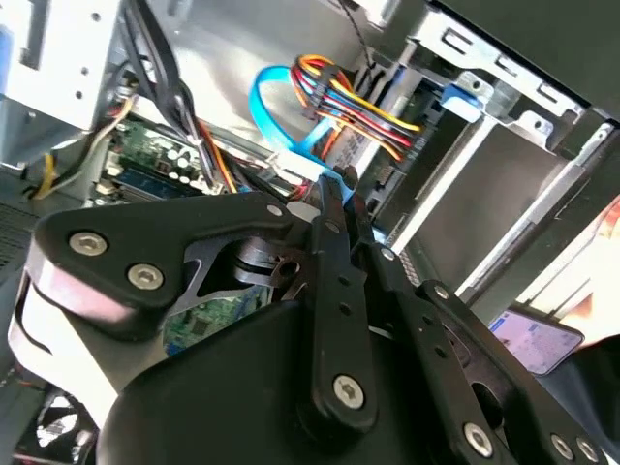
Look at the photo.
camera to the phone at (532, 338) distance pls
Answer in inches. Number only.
18.0

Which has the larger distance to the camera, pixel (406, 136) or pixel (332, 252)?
pixel (406, 136)

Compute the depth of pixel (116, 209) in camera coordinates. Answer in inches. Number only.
3.2

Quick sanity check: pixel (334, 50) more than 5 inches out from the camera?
Yes

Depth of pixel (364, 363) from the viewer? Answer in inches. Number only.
2.8

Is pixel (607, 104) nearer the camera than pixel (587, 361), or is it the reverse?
pixel (607, 104)

